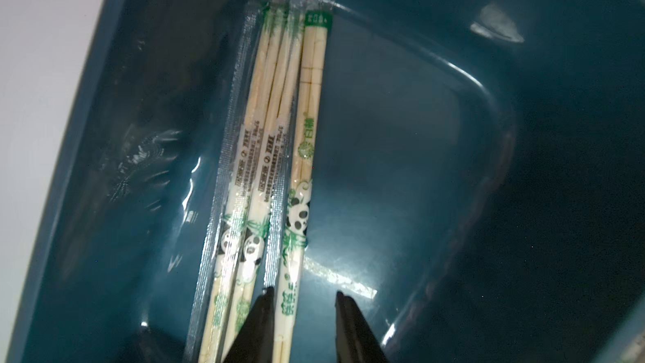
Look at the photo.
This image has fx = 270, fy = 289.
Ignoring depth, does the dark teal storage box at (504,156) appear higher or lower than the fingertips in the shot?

Higher.

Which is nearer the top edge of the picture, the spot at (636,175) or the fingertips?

The spot at (636,175).

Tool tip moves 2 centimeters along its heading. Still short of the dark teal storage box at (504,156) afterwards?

Yes.

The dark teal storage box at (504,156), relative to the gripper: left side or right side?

Right.

